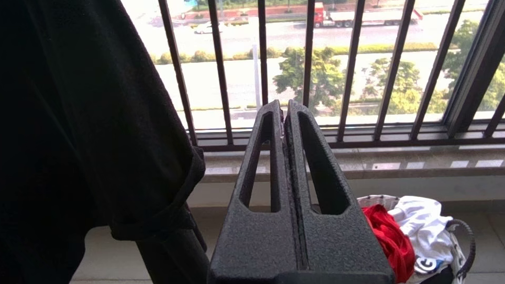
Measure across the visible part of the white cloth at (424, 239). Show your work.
Real size: about 20.5 cm
Edges: (416, 196), (432, 275)
Size in the image = sqrt((432 - 416)^2 + (275 - 196)^2) = 81 px
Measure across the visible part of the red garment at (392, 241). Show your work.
Real size: about 19.4 cm
Edges: (376, 205), (409, 277)
Size in the image = sqrt((409 - 376)^2 + (277 - 205)^2) = 79 px
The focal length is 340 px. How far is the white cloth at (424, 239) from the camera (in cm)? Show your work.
Depth = focal length * real size / size in the image = 340 * 20.5 / 81 = 86.0 cm
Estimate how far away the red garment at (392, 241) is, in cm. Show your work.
Depth = focal length * real size / size in the image = 340 * 19.4 / 79 = 83.5 cm
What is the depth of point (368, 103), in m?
1.106
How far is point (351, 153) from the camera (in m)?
1.187
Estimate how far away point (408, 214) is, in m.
0.913
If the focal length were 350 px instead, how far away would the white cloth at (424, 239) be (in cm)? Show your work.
Depth = focal length * real size / size in the image = 350 * 20.5 / 81 = 88.6 cm
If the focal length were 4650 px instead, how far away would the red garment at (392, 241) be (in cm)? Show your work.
Depth = focal length * real size / size in the image = 4650 * 19.4 / 79 = 1141.9 cm
